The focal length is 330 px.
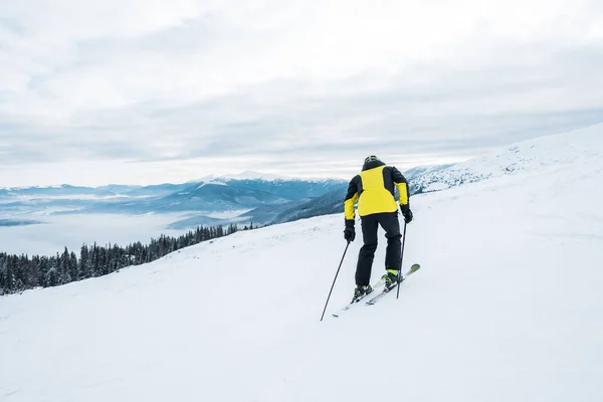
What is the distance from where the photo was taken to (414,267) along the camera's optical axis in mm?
7738

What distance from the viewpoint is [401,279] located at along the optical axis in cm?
717

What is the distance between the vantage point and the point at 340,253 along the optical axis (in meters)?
14.0

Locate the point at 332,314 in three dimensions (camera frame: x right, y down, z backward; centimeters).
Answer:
(66, 242, -700)

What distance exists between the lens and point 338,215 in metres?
33.4

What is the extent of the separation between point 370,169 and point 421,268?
121 inches

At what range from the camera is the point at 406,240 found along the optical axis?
12.9 metres

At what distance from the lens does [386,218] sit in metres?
6.93

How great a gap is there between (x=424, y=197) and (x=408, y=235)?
15.4 metres

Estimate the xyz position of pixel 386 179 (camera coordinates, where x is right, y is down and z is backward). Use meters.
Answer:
(1.83, -0.46, -7.04)

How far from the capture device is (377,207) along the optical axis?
6.96 metres

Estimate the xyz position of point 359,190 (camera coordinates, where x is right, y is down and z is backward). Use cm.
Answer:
(128, -23, -726)

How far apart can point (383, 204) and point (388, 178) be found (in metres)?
0.60

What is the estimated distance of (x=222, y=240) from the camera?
131 feet

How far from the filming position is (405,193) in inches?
280

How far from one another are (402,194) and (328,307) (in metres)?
3.12
